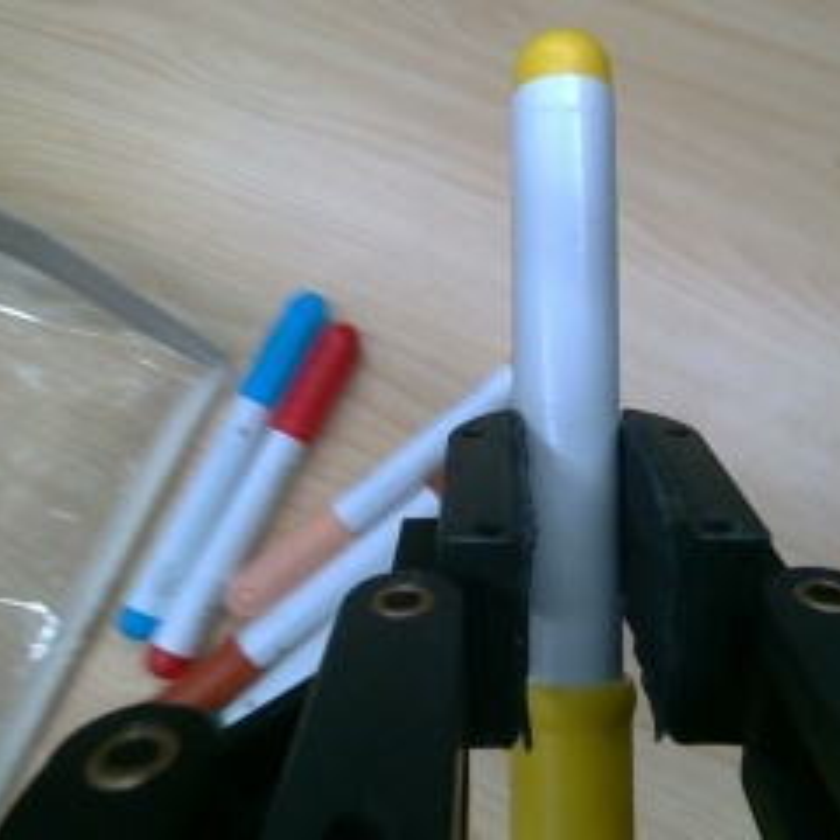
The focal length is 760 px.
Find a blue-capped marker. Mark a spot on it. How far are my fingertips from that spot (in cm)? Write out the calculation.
Where the fingertips would meet: at (562, 464), depth ~ 11.2 cm
Blue-capped marker: at (197, 516), depth ~ 26.1 cm
Ahead = object depth - fingertip depth = 26.1 - 11.2 = 14.9 cm
Right of the fingertips ~ -11.4 cm
Down from the fingertips ~ 2.7 cm
Distance = sqrt(ahead**2 + right**2 + down**2) = sqrt(14.9**2 + (-11.4)**2 + 2.7**2) = 19.0 cm
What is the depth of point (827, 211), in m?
0.303
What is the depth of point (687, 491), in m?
0.083
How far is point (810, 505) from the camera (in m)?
0.269
